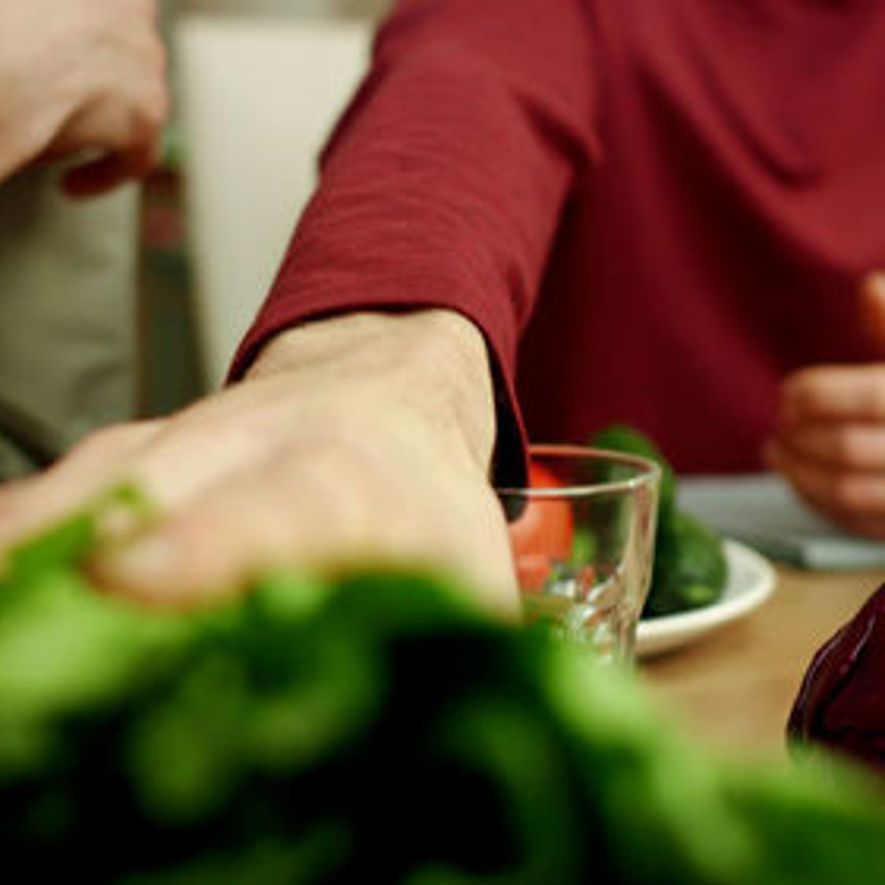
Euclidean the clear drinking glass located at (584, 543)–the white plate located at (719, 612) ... 189 mm
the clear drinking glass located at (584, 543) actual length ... 83 mm
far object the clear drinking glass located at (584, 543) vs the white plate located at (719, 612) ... The white plate
